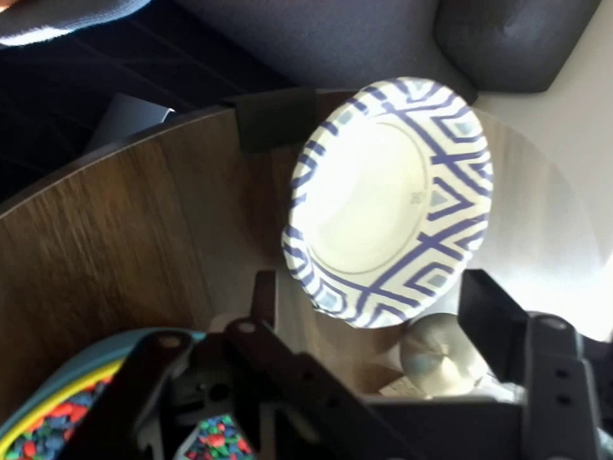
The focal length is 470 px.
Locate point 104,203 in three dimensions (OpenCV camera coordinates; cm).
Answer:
(-10.2, -1.3, 23.2)

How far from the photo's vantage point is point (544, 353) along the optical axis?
105mm

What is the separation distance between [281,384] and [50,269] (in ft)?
0.610

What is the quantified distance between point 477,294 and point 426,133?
14.7 centimetres

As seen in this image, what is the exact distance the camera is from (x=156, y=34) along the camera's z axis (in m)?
1.136

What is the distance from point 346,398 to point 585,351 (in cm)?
7.0

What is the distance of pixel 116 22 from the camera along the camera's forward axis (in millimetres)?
1086

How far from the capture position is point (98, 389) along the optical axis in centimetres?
20.4

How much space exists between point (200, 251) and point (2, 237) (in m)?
0.099

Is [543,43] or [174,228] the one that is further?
[543,43]

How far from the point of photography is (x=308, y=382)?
0.301 ft

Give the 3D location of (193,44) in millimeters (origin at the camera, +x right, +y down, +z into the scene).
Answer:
(-290, -474, 1186)

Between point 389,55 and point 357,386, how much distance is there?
89.1 centimetres

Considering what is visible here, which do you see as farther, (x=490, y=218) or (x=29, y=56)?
(x=29, y=56)

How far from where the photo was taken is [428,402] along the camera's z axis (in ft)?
0.320

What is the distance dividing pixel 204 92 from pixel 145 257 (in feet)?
3.529

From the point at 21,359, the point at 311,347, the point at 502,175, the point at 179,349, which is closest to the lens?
the point at 179,349

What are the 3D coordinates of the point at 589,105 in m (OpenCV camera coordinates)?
(0.602, -0.266, 1.025)

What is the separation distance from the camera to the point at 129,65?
112.7 cm

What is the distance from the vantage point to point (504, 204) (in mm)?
401

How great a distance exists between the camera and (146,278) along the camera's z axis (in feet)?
0.847

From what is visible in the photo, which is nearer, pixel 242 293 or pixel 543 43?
pixel 242 293

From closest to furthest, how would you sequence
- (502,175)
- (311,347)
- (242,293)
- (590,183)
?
(242,293) → (311,347) → (502,175) → (590,183)
